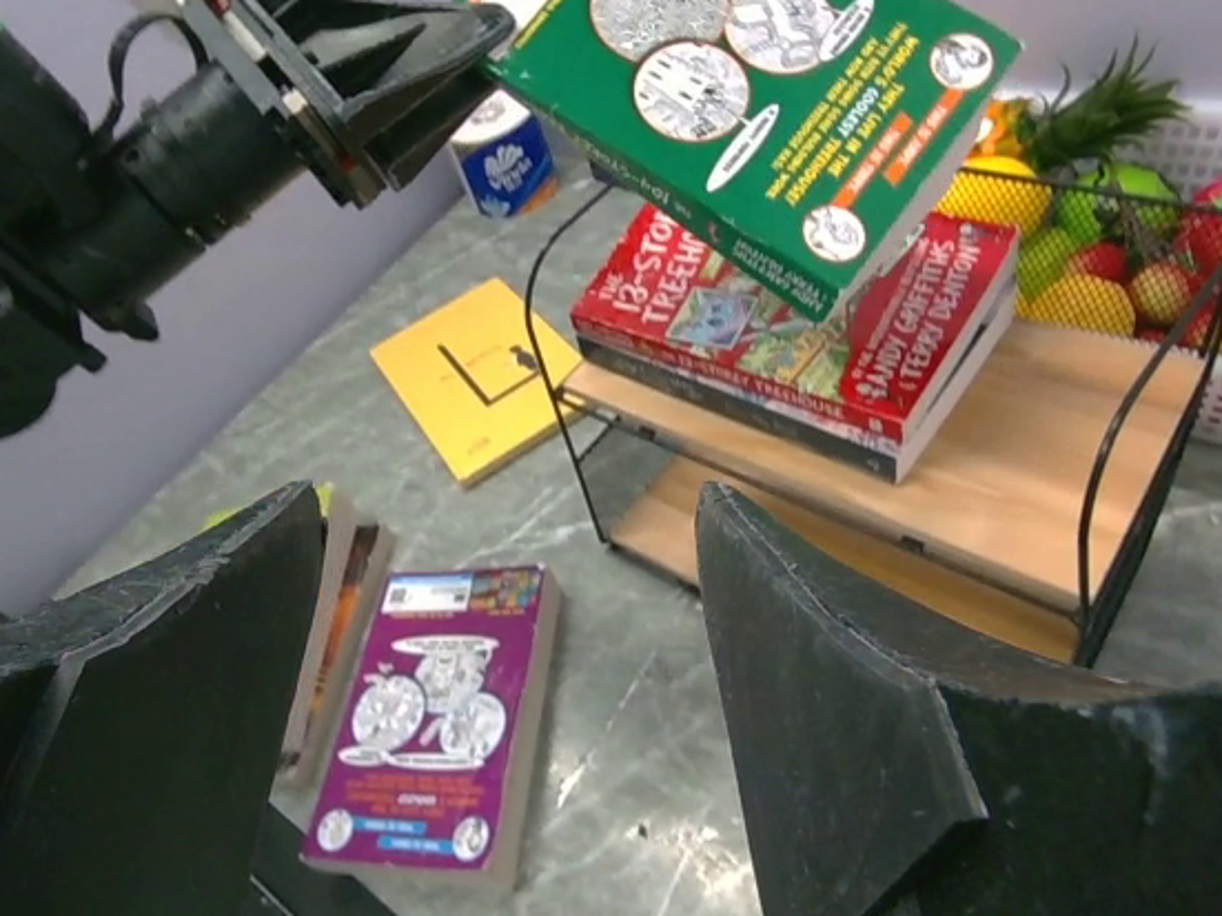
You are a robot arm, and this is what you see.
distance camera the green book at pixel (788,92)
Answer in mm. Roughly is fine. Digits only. 327
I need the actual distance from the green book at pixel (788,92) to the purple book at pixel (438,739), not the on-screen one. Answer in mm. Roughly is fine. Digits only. 420
